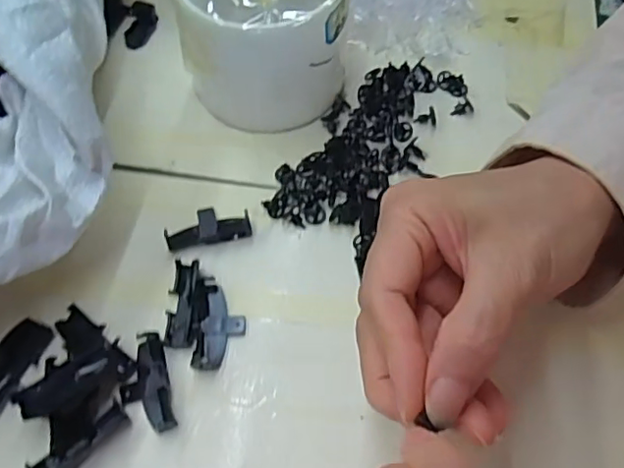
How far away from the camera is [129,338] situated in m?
0.261

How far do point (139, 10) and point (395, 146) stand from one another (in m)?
0.182

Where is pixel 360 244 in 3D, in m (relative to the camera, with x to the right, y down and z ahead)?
(0.024, 0.005, 0.285)

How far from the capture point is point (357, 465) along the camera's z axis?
0.785 ft

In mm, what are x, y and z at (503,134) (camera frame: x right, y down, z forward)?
(106, -55, 322)

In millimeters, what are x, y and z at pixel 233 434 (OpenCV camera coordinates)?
(-33, 84, 245)

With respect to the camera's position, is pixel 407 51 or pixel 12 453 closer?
pixel 12 453

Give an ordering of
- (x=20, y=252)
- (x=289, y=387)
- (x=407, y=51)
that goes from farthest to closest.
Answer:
(x=407, y=51) → (x=289, y=387) → (x=20, y=252)

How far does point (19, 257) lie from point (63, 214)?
24mm

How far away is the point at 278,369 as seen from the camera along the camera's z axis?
257 millimetres

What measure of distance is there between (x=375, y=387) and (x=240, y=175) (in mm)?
147

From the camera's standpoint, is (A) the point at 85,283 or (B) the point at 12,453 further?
(A) the point at 85,283

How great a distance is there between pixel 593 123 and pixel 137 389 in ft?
0.723

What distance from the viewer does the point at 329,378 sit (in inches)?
10.05

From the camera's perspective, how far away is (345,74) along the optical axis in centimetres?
34.2

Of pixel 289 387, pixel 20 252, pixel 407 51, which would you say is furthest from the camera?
pixel 407 51

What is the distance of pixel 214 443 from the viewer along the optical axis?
0.243m

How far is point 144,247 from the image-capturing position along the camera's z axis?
28.4 centimetres

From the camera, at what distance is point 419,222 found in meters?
0.207

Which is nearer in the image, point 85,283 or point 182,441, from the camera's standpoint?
point 182,441

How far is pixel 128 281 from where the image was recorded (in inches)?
10.89

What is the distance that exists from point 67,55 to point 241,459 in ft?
0.608

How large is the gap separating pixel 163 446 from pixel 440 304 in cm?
12.8
